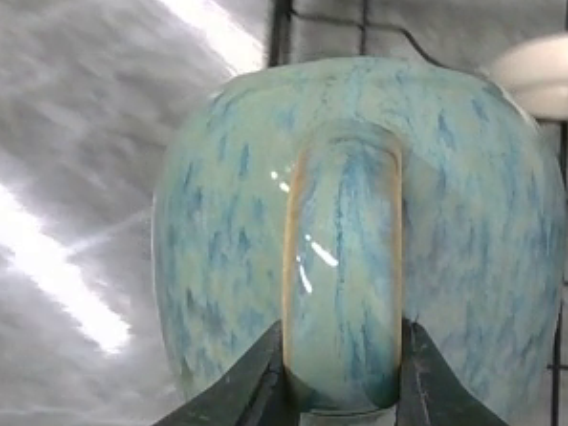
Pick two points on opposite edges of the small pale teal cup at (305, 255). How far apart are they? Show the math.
Real size ~ 9.6 cm
Endpoints: (153, 255), (563, 255)
Size in pixels = 563 - 153 = 410 px
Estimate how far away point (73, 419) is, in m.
0.334
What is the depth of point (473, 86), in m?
0.170
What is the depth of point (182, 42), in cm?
34.6
